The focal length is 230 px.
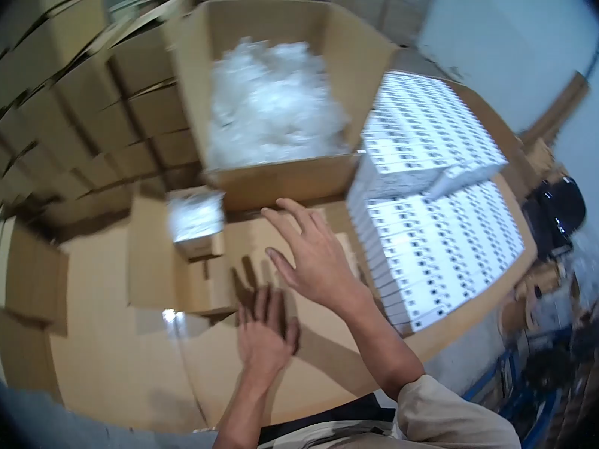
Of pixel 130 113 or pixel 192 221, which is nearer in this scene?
pixel 130 113

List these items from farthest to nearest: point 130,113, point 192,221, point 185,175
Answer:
point 185,175, point 192,221, point 130,113

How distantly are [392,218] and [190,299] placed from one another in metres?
0.425

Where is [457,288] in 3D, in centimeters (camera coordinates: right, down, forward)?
(32.3, 13.7, 37.9)

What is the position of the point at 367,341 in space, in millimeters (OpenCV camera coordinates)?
(90, 159, 272)

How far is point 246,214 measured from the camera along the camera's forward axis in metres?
0.467

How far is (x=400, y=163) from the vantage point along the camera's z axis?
389 mm

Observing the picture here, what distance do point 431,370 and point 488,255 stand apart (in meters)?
1.085

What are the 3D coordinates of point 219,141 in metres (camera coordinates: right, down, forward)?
(-0.140, -0.143, 0.364)

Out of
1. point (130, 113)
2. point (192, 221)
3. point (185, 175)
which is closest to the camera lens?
point (130, 113)

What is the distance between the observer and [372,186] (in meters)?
0.423

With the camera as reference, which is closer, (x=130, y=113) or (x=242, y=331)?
(x=130, y=113)

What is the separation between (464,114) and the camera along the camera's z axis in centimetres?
53.2

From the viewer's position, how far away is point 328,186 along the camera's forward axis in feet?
1.558

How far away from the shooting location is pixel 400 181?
417 millimetres

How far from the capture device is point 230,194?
1.371 ft

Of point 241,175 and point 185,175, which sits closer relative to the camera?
point 241,175

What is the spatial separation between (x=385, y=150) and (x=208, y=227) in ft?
1.145

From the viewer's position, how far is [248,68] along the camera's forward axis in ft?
1.196

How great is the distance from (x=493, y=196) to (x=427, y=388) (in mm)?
574

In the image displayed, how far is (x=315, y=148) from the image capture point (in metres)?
0.419

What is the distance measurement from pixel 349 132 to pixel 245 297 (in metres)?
0.375

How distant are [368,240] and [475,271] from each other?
27.1 cm
